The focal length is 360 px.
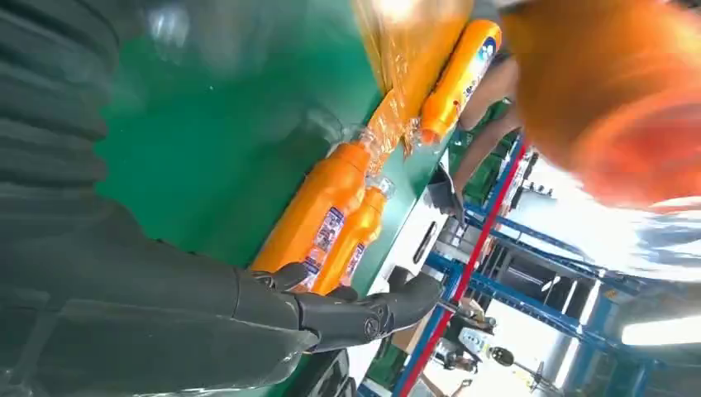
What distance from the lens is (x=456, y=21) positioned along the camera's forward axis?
682 mm

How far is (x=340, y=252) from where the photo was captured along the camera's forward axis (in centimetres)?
52.3

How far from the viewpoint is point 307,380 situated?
2.309 ft

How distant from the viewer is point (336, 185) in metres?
0.43

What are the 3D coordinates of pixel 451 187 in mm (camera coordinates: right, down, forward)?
(275, -37, 974)

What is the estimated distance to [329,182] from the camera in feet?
1.41

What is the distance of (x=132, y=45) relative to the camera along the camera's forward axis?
22.6 centimetres

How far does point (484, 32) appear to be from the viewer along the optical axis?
0.71 meters

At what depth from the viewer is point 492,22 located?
71.6 centimetres

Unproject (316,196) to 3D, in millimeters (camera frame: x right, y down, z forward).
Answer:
(-41, -5, 424)

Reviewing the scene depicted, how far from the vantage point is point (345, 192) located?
17.33 inches
